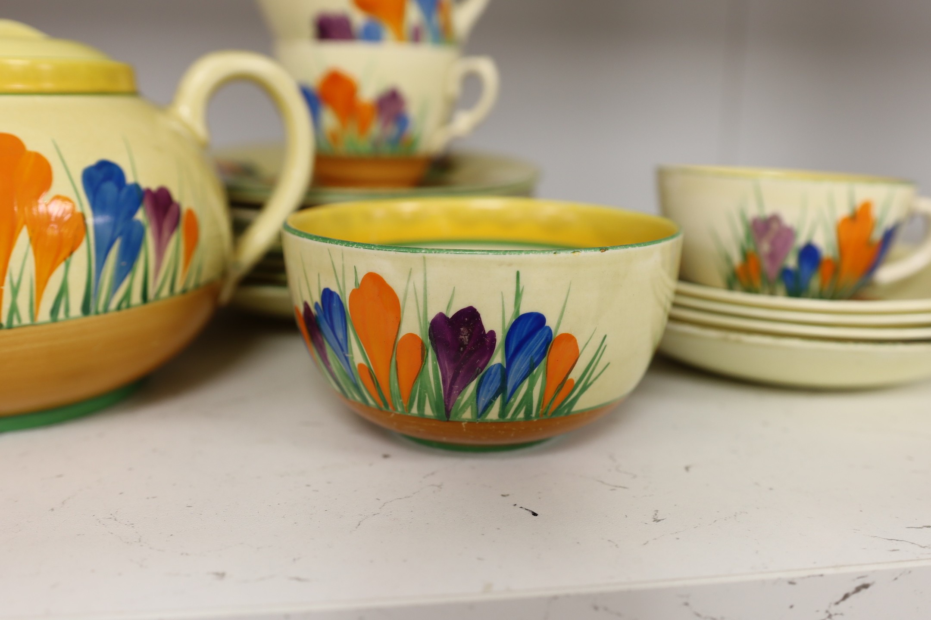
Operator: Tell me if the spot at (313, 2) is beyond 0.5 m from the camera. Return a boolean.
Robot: false
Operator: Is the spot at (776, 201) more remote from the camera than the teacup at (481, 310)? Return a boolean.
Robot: true
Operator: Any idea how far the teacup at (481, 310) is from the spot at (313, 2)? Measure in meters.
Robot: My estimate is 0.161 m.
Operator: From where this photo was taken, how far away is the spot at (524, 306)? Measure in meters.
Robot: Its depth is about 0.263 m.
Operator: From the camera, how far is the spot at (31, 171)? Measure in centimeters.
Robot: 27.8 cm, roughly.
